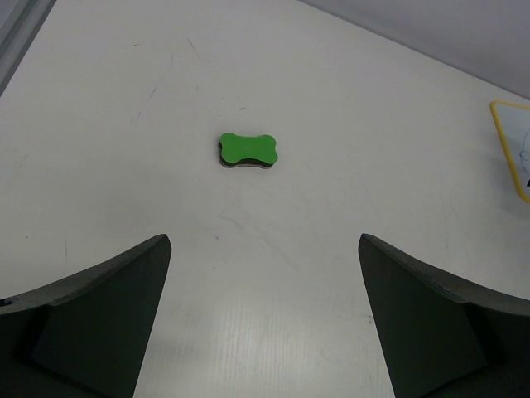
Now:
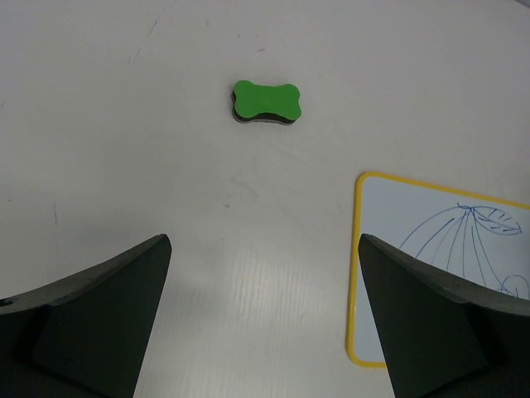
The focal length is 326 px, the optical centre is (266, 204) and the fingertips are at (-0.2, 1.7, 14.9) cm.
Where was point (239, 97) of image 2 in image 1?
[225, 146]
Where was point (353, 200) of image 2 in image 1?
[328, 230]
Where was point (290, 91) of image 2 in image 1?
[267, 140]
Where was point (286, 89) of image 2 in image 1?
[264, 138]
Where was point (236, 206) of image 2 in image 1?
[225, 237]
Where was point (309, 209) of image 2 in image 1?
[289, 239]
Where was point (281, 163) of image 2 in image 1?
[263, 200]
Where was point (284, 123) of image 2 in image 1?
[264, 167]
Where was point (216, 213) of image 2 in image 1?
[207, 244]
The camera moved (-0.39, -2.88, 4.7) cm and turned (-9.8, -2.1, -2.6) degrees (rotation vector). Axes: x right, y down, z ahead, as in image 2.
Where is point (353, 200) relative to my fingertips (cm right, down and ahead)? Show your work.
Same point in image 1: (328, 230)
Lens distortion: small
Corrected for the turn = (328, 230) rotated by (9.8, 2.1, 2.6) degrees = (341, 177)
Parallax in y = 177 - 200 = -23 px
Pixels from centre = 177 - 204 = -27 px
Depth = (focal length × move down - pixels from centre × move ahead) / parallax = (326 × (-2.88) - (-27) × 4.7) / (-23) = (-938.88 - (-126.9)) / (-23) = -811.98 / (-23) = 35.3 cm
Right of the camera = (x - centre x) × depth / focal length = (353 - 266) × 35.3 / 326 = 9.4 cm
Down from the camera = (y - centre y) × depth / focal length = (200 - 204) × 35.3 / 326 = -0.4 cm
From the fingertips = (right, down, depth) - fingertips = (9.4, -0.4, 35.3) - (-0.2, 1.7, 14.9) = (9.6, -2.1, 20.4) cm
Would closing now pinch that exact spot? no
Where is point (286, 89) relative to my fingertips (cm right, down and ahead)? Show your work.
Same point in image 1: (264, 138)
Lens distortion: small, but the parallax is too slight for a reliable depth
Depth by eye ≈ 34.5 cm
Right of the camera = (x - centre x) × depth / focal length = (286 - 266) × 34.5 / 326 = 2.1 cm
Down from the camera = (y - centre y) × depth / focal length = (89 - 204) × 34.5 / 326 = -12.2 cm
From the fingertips = (right, down, depth) - fingertips = (2.1, -12.2, 34.5) - (-0.2, 1.7, 14.9) = (2.3, -13.9, 19.6) cm
Would closing now pinch that exact spot? no
